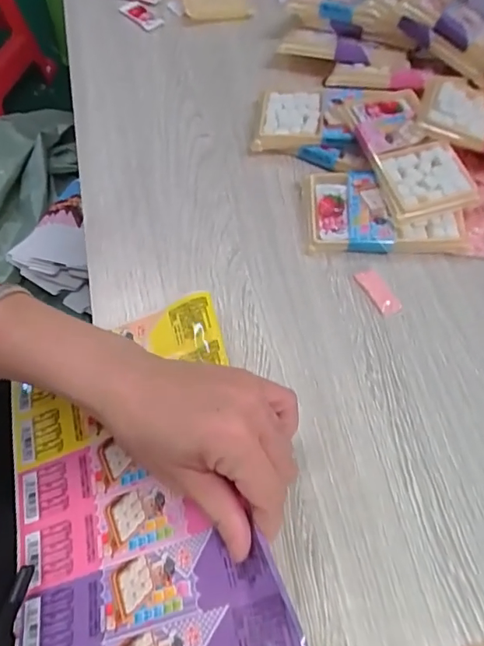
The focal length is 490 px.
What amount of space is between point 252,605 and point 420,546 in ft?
0.408

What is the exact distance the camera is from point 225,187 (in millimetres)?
470

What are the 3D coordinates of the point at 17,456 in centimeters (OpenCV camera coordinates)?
(-16.2, 9.6, 35.1)

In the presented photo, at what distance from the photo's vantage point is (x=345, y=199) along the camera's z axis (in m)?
0.432

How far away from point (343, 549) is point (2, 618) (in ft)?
0.682

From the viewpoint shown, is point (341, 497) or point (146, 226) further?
point (146, 226)

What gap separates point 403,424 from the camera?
35.0 centimetres

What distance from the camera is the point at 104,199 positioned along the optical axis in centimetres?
46.6

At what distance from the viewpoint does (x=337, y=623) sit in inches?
11.41

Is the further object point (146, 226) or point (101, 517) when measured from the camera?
point (146, 226)

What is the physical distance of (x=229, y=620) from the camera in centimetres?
25.6

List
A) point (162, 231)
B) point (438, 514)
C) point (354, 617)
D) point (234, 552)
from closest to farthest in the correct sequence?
point (234, 552)
point (354, 617)
point (438, 514)
point (162, 231)

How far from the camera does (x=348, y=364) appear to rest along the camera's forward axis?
0.372 meters

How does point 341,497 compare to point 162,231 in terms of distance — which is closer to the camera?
point 341,497

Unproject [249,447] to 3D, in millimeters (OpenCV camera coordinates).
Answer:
(4, 61, 240)

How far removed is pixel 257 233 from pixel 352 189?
0.094 metres

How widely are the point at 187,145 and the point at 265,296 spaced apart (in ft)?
0.655

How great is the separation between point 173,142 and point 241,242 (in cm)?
15.4

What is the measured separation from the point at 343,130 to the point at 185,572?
15.42 inches

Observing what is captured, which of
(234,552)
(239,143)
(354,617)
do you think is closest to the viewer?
(234,552)

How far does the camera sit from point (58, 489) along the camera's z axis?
333 millimetres

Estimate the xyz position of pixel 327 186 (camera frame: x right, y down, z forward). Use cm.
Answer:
(7.8, -12.3, 43.8)

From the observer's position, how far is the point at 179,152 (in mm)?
498
